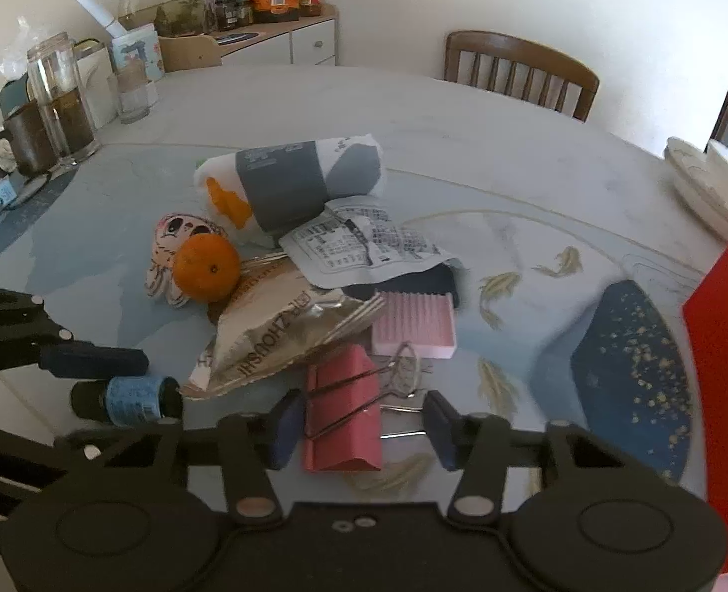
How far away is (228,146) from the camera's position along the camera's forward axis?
1.119 ft

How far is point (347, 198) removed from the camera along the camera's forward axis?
0.687 feet

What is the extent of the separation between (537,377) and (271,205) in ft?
0.58

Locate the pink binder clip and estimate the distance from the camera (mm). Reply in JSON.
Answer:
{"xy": [343, 417], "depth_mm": 134}

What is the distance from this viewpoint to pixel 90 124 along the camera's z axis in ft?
1.15

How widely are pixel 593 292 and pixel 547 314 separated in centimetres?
5.0

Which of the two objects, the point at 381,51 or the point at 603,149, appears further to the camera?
the point at 381,51

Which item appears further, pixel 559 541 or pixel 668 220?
pixel 668 220

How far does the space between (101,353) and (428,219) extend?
225mm

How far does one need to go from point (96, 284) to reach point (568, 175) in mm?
433

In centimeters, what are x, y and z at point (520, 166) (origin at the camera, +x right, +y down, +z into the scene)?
(15.3, -12.9, 32.8)

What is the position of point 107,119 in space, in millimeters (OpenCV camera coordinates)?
(-398, -281, 428)

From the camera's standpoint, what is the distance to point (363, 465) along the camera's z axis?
128mm

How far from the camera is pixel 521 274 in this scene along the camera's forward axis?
0.755ft

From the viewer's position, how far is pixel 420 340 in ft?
0.60

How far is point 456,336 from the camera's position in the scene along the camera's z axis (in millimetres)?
197

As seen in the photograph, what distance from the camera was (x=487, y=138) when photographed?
361 millimetres

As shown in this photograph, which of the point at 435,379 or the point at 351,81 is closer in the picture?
the point at 435,379
